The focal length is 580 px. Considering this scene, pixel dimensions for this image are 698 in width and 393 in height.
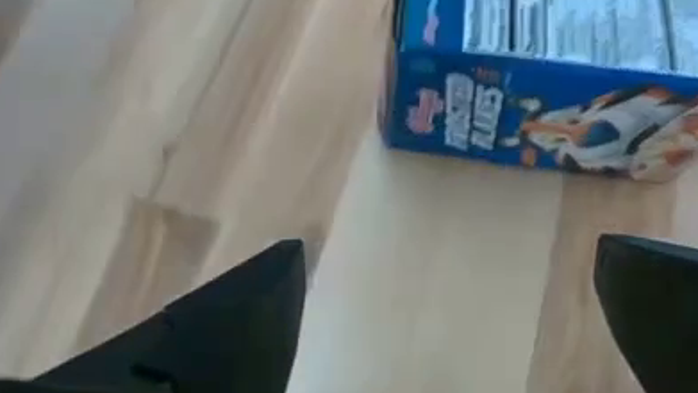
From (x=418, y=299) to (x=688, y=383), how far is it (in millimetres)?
150

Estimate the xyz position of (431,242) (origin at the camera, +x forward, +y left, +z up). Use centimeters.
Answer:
(23.4, -3.4, -1.8)

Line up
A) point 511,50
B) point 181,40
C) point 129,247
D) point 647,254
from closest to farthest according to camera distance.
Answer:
1. point 647,254
2. point 511,50
3. point 129,247
4. point 181,40

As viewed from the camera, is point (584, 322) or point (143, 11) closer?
point (584, 322)

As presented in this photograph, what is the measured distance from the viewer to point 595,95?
0.185 metres

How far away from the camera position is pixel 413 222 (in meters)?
0.237

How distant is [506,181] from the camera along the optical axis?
0.788 feet

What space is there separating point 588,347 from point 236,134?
6.64 inches

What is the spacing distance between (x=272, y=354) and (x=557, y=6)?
148mm

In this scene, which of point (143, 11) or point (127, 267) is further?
point (143, 11)

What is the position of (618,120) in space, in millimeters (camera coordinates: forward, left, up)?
(195, -95, 27)

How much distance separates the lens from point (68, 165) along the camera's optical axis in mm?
259

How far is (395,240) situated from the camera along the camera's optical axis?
0.235 metres

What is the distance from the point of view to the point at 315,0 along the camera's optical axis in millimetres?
282

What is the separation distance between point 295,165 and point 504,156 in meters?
0.088

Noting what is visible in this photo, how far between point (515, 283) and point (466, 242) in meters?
0.025

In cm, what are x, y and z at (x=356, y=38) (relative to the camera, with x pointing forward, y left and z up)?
(27.2, -0.4, 7.5)

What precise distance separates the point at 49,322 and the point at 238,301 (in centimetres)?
18.7

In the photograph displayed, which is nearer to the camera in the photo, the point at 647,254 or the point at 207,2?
the point at 647,254

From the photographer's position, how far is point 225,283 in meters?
0.087

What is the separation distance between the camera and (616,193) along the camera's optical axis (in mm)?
233

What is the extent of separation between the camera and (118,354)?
0.221 feet

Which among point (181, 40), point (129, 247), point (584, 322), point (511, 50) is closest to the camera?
point (511, 50)
